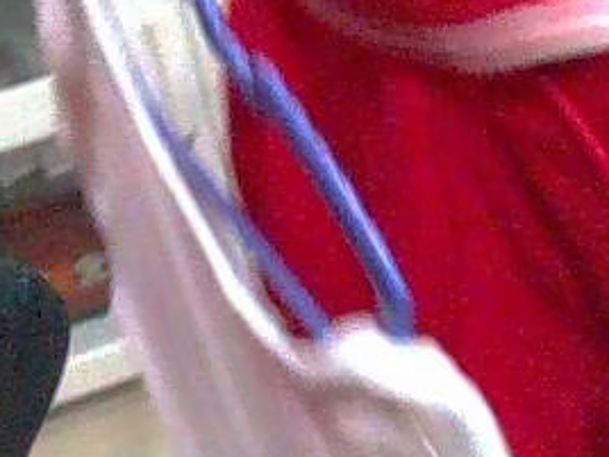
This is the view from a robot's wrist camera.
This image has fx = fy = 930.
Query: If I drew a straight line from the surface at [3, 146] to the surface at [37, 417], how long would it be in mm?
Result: ~888 mm.
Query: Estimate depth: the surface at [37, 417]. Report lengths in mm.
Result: ~91 mm.
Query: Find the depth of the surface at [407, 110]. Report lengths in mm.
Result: ~217 mm.
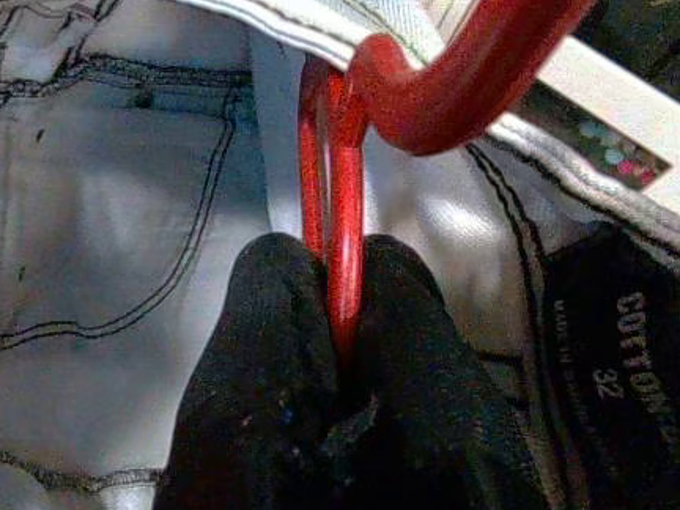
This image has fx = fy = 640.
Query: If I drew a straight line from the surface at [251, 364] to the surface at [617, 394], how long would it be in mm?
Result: ~57 mm.
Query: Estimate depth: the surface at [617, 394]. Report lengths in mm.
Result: ~94 mm.
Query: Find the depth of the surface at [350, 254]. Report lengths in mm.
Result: ~77 mm.
